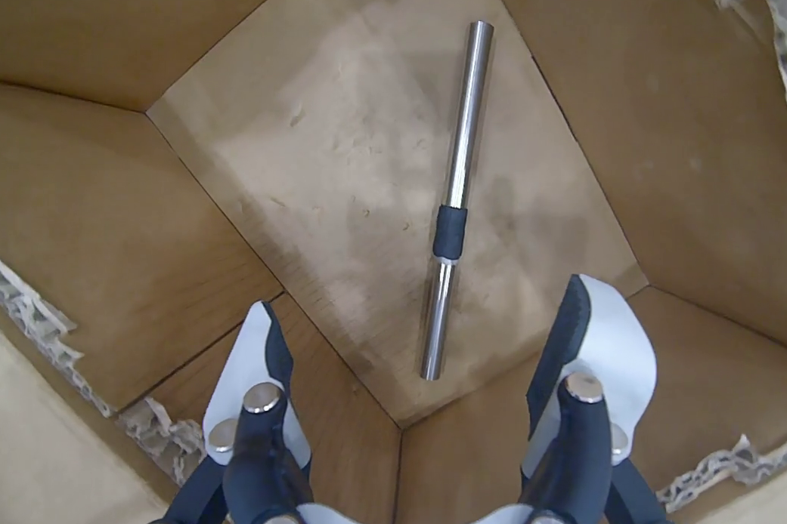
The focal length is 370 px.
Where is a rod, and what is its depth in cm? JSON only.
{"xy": [460, 181], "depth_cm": 22.7}
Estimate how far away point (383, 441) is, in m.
0.27
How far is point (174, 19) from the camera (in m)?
0.18
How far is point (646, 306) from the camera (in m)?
0.24
